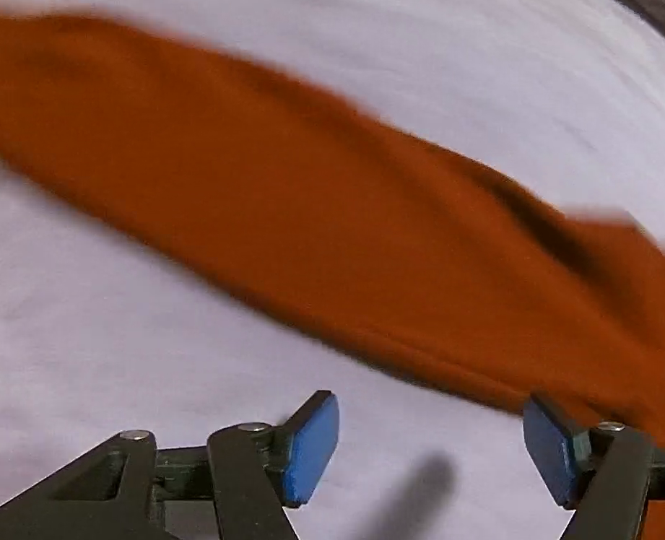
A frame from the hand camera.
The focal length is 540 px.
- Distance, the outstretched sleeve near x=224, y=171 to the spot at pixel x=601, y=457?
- 17.8 centimetres
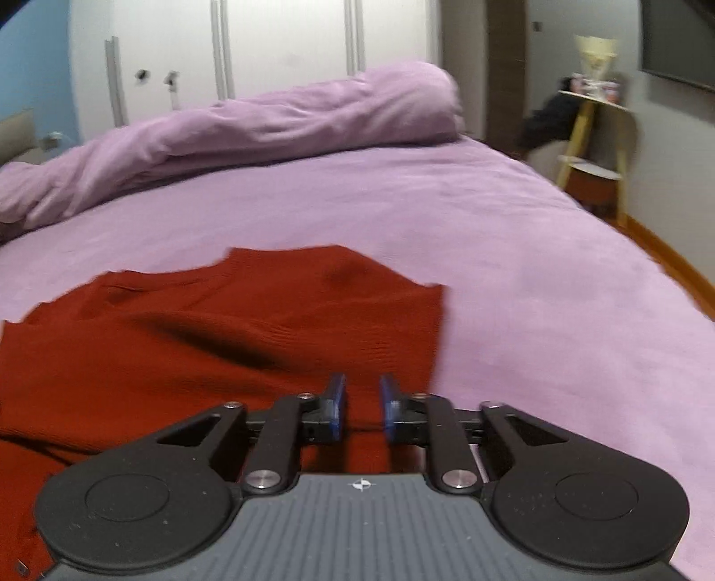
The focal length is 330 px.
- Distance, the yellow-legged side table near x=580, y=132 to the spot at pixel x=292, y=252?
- 186.6 centimetres
